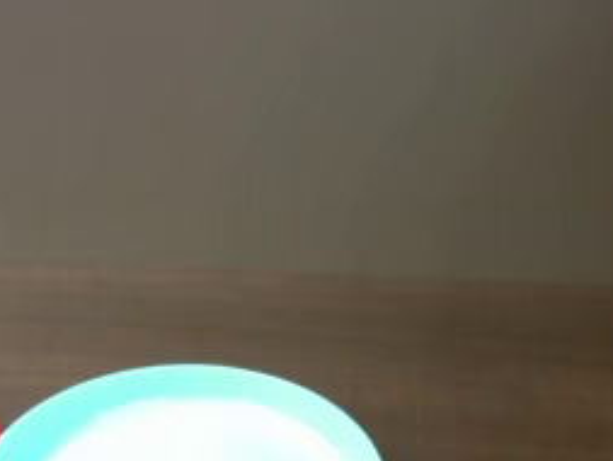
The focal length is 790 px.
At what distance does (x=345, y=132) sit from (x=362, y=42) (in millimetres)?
65

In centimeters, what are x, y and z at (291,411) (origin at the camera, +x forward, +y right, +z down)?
(40.8, -0.8, 9.5)

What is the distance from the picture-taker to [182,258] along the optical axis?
2.060 ft

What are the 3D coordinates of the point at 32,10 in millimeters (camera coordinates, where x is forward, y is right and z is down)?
(561, -192, -153)

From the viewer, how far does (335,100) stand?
22.96 inches

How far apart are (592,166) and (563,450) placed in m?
0.257

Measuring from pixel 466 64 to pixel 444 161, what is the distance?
0.236ft

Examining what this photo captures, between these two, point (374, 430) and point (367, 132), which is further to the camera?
point (367, 132)

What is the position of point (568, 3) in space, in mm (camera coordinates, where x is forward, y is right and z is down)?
(559, 181, -156)

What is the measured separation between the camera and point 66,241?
0.623 m

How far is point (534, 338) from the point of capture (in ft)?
1.775

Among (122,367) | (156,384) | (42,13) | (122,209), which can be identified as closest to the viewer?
(156,384)

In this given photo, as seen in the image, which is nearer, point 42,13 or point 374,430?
point 374,430

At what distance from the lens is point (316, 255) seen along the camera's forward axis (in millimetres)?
628

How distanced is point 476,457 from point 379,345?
128 millimetres

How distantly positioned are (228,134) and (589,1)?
270 mm

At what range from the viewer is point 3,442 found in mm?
358

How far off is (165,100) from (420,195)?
8.01 inches

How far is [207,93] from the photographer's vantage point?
0.582m

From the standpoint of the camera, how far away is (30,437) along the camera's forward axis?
371mm

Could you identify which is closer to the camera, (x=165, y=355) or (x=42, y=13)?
(x=165, y=355)

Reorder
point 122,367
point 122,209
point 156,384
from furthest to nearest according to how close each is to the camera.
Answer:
point 122,209, point 122,367, point 156,384

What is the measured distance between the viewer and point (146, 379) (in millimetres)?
417
